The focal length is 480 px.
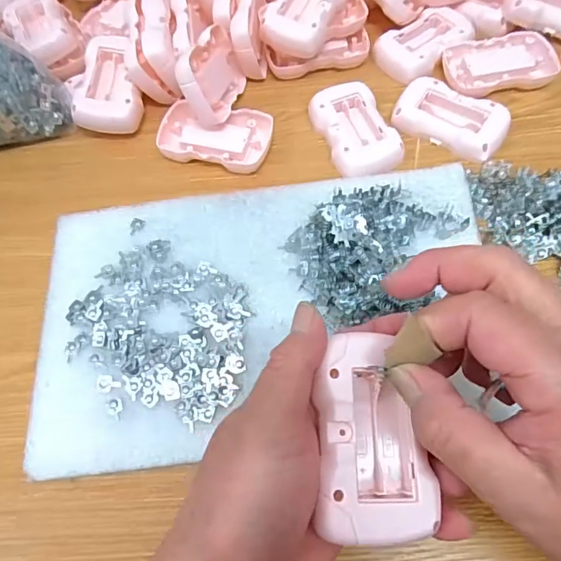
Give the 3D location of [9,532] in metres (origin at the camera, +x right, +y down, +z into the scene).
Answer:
(-0.156, 0.145, 0.274)

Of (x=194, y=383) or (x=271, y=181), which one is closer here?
(x=194, y=383)

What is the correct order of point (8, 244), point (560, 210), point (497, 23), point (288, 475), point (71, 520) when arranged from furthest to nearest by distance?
point (497, 23), point (8, 244), point (560, 210), point (71, 520), point (288, 475)

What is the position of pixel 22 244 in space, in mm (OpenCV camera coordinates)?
(-202, -29, 373)

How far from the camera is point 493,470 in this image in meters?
0.17

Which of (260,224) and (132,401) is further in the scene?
(260,224)

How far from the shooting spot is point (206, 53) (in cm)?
37.4

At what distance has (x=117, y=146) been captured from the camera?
40.0 cm

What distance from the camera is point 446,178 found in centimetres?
35.6

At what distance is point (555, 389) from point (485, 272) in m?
0.05

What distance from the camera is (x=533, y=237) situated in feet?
1.08

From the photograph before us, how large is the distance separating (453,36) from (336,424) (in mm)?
370

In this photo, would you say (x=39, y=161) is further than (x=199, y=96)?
Yes

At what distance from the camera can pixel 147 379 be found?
0.30 meters

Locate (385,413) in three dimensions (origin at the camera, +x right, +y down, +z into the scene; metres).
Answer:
(0.046, 0.059, 0.211)

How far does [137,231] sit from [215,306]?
0.291 feet

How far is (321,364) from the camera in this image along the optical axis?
20.4cm

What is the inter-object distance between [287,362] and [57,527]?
190mm

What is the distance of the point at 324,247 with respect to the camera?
31.8cm

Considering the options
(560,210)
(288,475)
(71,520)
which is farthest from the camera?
(560,210)

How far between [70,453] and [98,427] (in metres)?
0.02

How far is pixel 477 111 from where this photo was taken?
0.38m

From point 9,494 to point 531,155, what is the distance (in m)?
0.44
